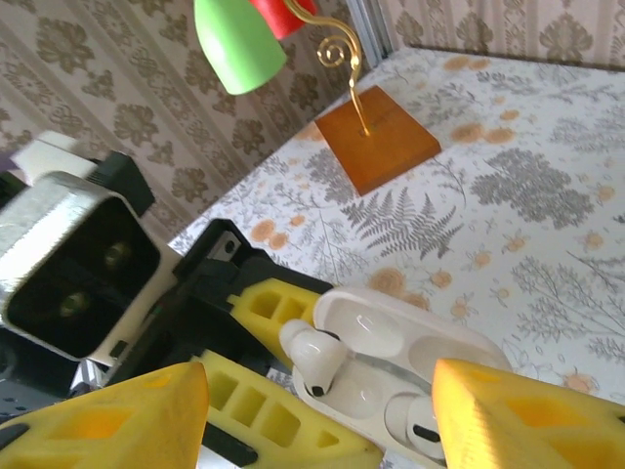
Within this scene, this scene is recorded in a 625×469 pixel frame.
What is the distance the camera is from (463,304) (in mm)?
355

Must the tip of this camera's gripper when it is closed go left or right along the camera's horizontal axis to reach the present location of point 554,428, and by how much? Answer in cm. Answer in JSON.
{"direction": "right", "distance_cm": 3.7}

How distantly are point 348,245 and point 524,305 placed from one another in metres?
0.200

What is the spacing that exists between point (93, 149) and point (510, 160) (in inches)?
23.37

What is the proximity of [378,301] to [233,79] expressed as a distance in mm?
401

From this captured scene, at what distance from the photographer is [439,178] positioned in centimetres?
46.7

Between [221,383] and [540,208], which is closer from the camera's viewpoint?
[221,383]

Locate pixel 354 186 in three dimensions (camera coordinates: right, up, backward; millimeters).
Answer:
(53, 66, -525)

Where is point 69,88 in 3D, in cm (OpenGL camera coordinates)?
(-35.2, 20.9, -54.0)

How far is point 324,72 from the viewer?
748 mm

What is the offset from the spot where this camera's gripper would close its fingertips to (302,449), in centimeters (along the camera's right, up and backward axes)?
(-0.5, -2.7, -1.7)

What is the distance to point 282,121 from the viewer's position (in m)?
0.745

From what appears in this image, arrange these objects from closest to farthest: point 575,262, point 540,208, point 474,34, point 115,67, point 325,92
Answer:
point 575,262 → point 540,208 → point 115,67 → point 474,34 → point 325,92

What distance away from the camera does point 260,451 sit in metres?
0.111

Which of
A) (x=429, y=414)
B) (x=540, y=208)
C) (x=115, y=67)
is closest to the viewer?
(x=429, y=414)

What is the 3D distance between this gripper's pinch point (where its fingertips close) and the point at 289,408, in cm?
3.1

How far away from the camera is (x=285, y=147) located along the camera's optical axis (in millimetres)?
670

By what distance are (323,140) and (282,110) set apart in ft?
0.505

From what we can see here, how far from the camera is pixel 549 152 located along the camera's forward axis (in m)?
0.421

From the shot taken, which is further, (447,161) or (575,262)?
(447,161)

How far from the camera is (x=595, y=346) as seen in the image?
0.289 m

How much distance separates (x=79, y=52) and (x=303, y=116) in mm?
387

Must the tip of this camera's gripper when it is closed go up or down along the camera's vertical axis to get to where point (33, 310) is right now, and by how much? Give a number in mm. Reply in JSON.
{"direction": "up", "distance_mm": 17}

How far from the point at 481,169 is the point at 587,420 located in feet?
1.403

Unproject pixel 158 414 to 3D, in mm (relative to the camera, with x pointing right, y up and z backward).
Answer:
(-28, -33, -68)

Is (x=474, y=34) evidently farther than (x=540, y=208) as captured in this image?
Yes

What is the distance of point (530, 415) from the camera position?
7.2 cm
